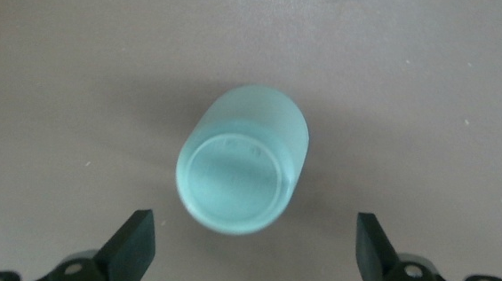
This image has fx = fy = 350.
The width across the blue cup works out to 2.1 in.
